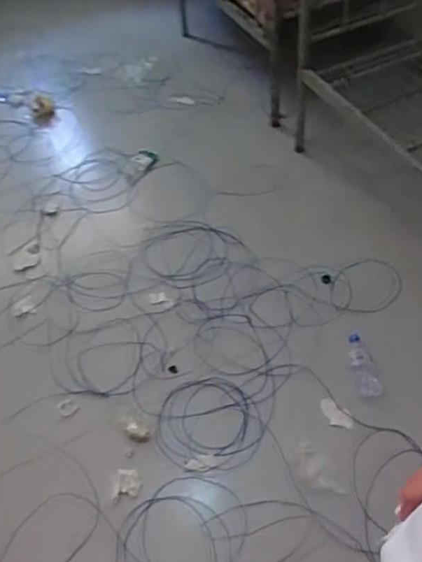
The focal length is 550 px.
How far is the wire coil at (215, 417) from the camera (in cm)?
166.6
